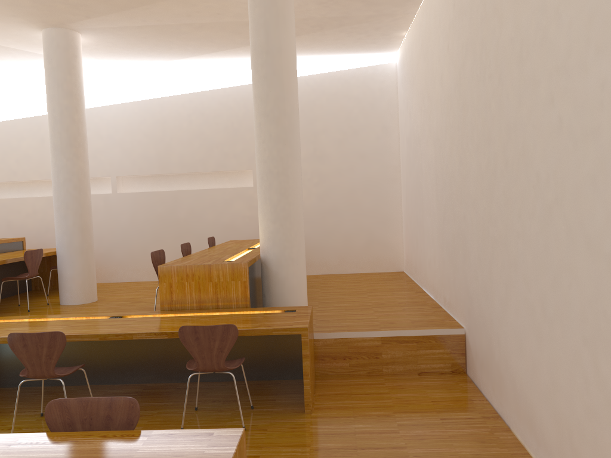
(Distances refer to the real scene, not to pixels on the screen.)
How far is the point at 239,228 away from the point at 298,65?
2.63 meters

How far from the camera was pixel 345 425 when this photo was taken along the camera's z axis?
3424 millimetres

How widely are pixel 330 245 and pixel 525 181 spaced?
5259 mm

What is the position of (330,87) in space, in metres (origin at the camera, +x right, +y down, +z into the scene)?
(0.38, -2.11, 7.91)

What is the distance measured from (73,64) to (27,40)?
939 mm

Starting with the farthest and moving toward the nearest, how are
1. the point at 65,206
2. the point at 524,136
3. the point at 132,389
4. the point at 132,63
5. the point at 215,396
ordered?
the point at 132,63 → the point at 65,206 → the point at 132,389 → the point at 215,396 → the point at 524,136

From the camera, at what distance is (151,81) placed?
8167mm

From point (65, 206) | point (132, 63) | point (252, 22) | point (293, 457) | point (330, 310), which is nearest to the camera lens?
point (293, 457)

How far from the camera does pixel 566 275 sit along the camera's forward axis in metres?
2.40

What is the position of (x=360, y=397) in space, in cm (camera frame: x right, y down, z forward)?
(41, 124, 391)

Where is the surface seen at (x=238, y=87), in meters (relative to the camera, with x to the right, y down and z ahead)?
(-1.01, -2.14, 7.98)

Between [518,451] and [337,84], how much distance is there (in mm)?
6045

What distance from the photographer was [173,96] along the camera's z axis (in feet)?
26.4

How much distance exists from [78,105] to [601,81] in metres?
5.83

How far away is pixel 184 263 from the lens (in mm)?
4571

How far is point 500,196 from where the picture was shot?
10.8 ft

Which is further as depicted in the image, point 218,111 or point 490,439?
point 218,111

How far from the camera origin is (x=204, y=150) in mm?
8057

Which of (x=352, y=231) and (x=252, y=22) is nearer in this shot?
(x=252, y=22)

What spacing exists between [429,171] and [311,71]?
323 cm

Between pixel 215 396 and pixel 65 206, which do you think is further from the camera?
pixel 65 206

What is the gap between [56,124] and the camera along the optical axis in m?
6.22

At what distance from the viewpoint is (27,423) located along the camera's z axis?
3.69 meters
